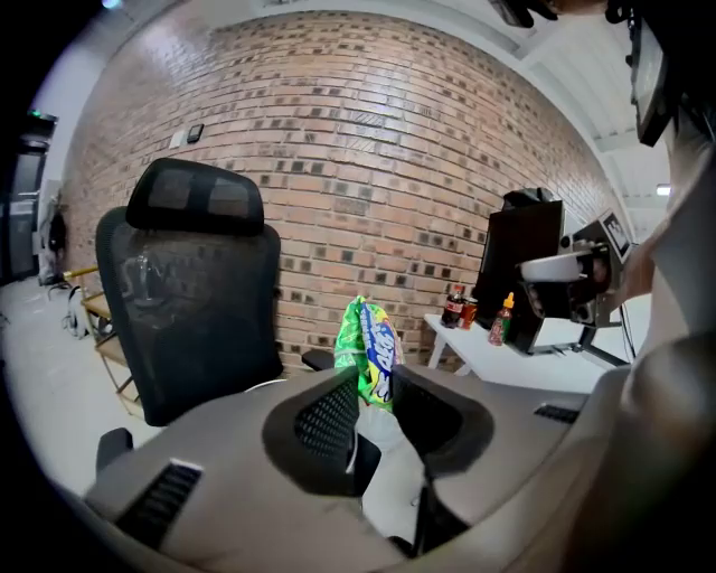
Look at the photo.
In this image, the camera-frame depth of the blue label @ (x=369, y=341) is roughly 11.0 centimetres.
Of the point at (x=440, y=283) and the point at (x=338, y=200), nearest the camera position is the point at (x=338, y=200).
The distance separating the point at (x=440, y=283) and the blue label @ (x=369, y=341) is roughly 61.9 centimetres.
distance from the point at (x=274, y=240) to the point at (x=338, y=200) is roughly 25.4 centimetres
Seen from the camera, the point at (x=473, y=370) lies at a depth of 34.7 centimetres.
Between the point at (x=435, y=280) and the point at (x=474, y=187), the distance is 43.0 centimetres.
